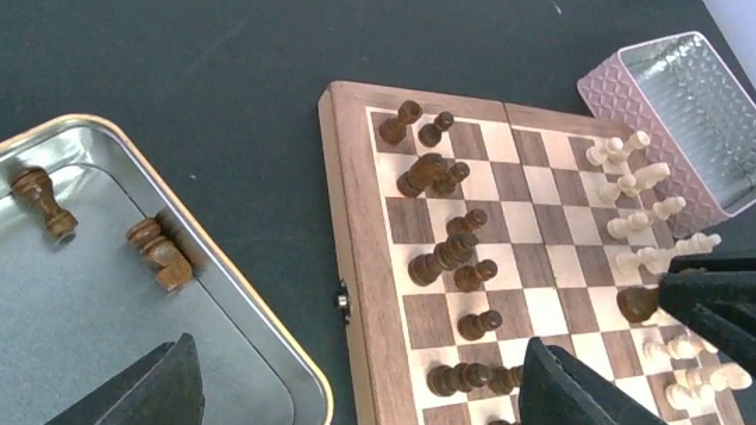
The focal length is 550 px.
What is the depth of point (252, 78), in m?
0.364
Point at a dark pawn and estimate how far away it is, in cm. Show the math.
Position in the image: (393, 130)
Opposite edges: (383, 140), (419, 104)
Size in the image = √((419 - 383)² + (140 - 104)²) = 51 px
Physical size ≈ 3.3 cm
Distance from the camera = focal length · physical size / size in the image = 550 · 3.3 / 51 = 35.6 cm
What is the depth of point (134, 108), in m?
0.320
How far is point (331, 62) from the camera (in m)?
0.399
